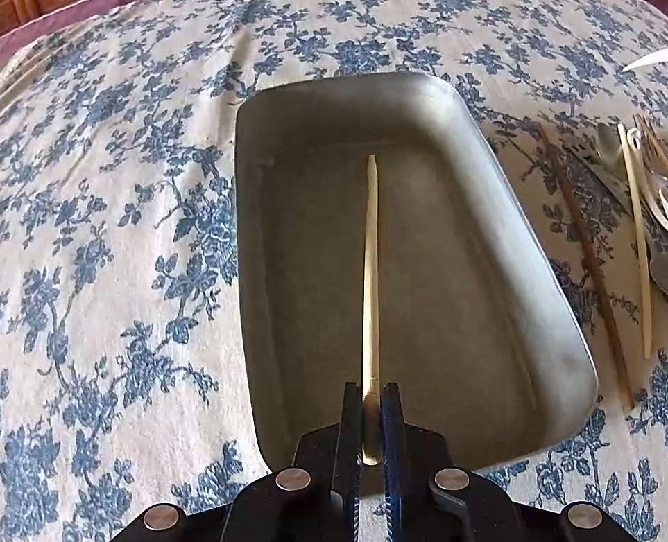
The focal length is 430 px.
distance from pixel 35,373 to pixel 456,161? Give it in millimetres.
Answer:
272 mm
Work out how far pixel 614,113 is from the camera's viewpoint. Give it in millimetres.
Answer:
294 mm
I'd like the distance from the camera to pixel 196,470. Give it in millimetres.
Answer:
169 mm
